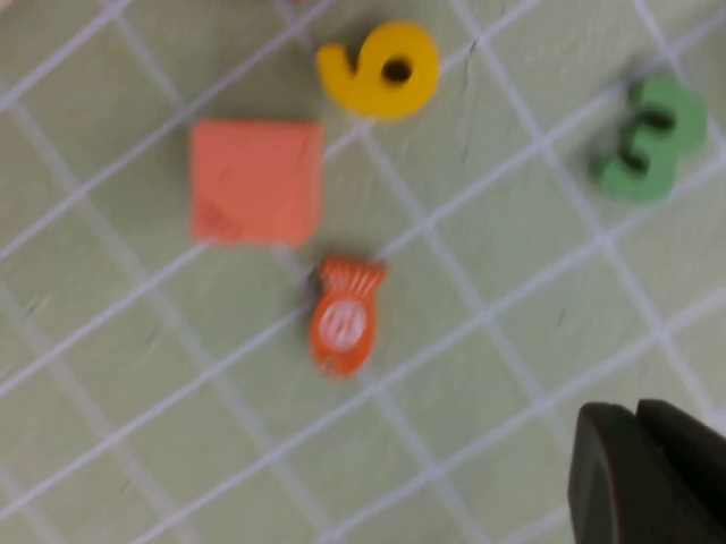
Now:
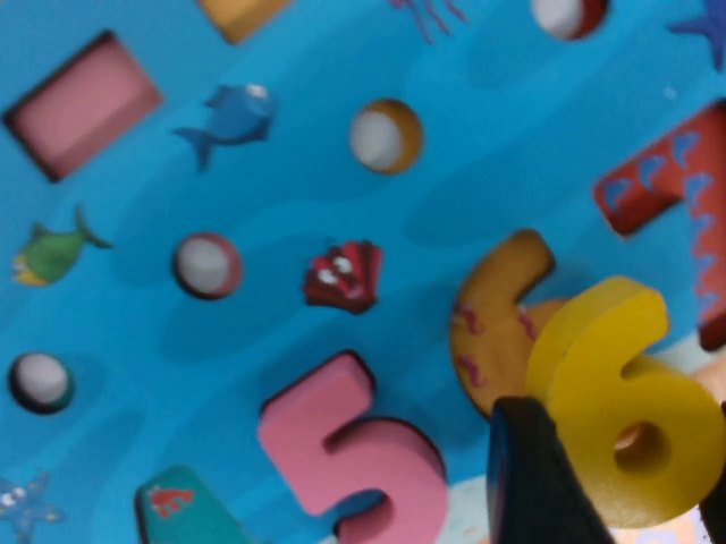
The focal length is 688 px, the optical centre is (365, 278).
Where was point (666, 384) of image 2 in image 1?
out of view
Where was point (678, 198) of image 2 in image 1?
out of view
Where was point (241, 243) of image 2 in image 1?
out of view
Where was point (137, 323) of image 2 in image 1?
out of view
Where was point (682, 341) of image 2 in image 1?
out of view
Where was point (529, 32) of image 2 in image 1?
out of view
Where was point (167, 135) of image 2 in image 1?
out of view
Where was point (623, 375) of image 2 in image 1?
out of view
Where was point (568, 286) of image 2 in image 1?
out of view
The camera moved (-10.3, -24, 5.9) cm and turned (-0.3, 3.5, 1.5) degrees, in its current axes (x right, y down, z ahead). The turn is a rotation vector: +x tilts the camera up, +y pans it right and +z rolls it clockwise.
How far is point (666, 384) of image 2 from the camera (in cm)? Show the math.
Same point in image 1: out of view, so can't triangulate
Depth ≈ 10.7 cm
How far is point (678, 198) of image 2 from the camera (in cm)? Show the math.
Same point in image 1: out of view, so can't triangulate
Depth ≈ 11.8 cm
